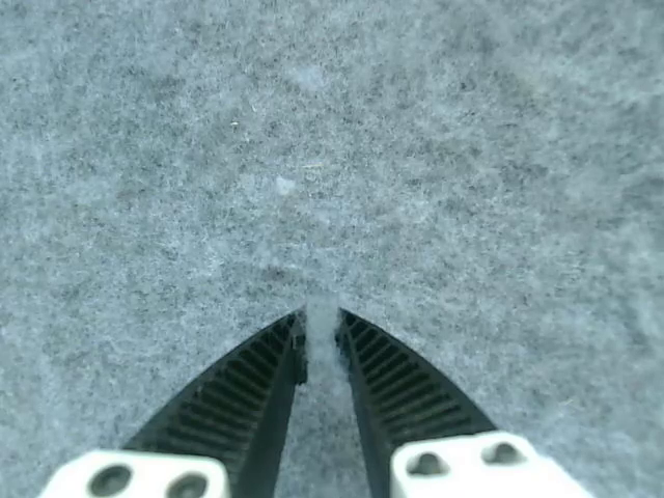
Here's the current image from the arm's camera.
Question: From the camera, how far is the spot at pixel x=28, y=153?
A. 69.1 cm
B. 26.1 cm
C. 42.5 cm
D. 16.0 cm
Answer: D. 16.0 cm

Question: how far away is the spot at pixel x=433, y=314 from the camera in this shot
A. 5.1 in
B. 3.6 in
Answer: A. 5.1 in

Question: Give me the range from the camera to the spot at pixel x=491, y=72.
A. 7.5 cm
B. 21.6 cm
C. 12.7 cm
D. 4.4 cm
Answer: C. 12.7 cm

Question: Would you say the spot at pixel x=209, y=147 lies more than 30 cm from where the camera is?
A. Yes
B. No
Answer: B. No

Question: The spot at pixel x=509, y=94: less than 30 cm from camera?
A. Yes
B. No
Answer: A. Yes

